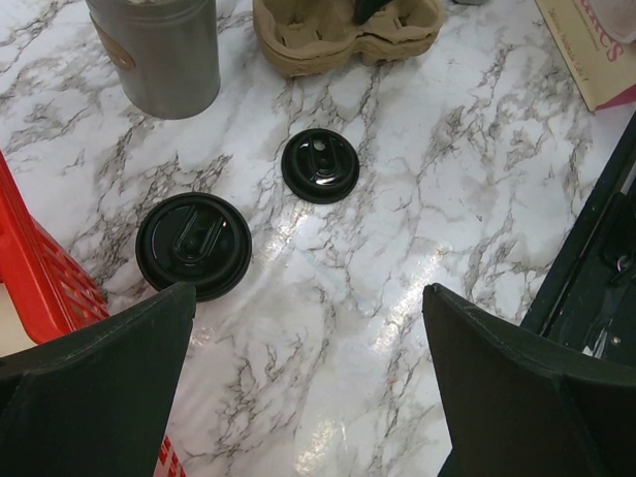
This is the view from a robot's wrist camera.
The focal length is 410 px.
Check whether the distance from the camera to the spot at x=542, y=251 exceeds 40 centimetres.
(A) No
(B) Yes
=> B
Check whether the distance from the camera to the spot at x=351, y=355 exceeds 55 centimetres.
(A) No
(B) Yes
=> A
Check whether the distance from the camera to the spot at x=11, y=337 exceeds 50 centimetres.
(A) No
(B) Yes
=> A
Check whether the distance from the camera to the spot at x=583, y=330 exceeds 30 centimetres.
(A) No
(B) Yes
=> B
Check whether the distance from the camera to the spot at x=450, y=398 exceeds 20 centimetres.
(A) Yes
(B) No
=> B
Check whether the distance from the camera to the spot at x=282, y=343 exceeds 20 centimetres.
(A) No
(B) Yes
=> B
